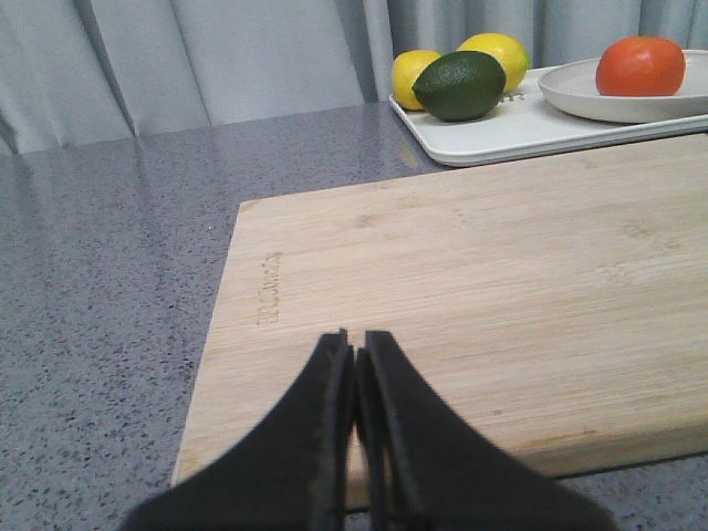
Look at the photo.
quick one: does the wide off-white plate at (653, 110) move right or left to get to the green lime at (460, 85)?
[1] right
[2] left
=> 2
To get the wooden cutting board at (539, 284) onto the green lime at (460, 85), is the required image direction down or up?
[1] up
[2] down
=> 1
Is the wooden cutting board at (539, 284) a place that the wide off-white plate at (653, 110) reaches by moving closer to the camera or farther from the camera?
[1] farther
[2] closer
=> 2
Tell me whether the wide off-white plate at (653, 110) is left or right of the white tray at (524, 127) in the image.
[1] right
[2] left
=> 1
